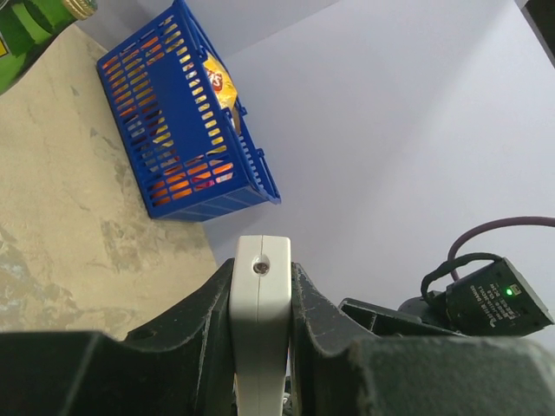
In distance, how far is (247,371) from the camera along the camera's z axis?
0.411 ft

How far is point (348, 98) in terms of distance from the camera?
0.850 meters

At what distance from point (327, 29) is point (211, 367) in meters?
0.961

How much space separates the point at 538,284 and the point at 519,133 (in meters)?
0.339

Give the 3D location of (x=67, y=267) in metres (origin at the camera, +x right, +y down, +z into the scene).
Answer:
(-0.243, 0.064, 0.376)

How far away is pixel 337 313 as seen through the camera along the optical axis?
0.088m

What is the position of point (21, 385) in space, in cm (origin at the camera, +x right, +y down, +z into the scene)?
(-2.3, 1.5, 3.0)

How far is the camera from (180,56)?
0.590 m

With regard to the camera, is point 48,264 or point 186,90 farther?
point 186,90

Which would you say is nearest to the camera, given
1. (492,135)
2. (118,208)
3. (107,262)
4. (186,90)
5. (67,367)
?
(67,367)

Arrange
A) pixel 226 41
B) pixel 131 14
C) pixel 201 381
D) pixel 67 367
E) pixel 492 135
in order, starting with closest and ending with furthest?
pixel 67 367 < pixel 201 381 < pixel 131 14 < pixel 492 135 < pixel 226 41

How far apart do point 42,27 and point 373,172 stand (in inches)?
27.28

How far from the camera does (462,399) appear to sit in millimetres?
29

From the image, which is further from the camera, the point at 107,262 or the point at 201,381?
the point at 107,262

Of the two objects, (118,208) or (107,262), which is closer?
(107,262)

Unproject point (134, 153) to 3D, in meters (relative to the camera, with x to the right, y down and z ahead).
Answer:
(-0.270, -0.104, 0.614)

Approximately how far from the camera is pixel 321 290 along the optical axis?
817 millimetres

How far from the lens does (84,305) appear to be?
378mm

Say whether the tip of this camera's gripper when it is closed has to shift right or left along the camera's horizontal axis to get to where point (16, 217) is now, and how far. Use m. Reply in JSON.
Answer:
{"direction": "left", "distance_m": 0.263}

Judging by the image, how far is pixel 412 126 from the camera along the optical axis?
2.659 ft

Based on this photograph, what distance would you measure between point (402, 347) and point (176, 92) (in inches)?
24.91

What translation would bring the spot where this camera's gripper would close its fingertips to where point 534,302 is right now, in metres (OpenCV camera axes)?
(0.185, 0.040, 0.087)

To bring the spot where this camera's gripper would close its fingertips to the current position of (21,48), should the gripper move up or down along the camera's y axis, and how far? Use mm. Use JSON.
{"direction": "up", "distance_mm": 149}

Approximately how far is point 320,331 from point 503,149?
0.864 m

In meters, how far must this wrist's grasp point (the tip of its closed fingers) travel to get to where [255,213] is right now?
0.717

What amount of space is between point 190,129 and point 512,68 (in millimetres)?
747

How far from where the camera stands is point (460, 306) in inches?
10.30
